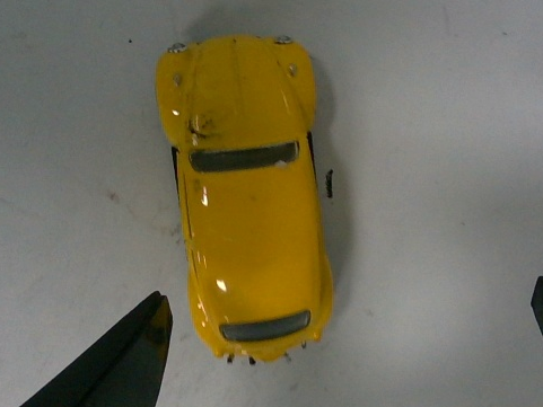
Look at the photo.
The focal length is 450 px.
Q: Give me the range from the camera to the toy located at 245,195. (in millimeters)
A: about 121 mm
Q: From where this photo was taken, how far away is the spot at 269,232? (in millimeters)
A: about 122 mm
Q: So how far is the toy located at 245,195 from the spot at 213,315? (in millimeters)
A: about 34 mm
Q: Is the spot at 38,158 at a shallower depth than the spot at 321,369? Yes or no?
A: yes
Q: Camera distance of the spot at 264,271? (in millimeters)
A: about 123 mm
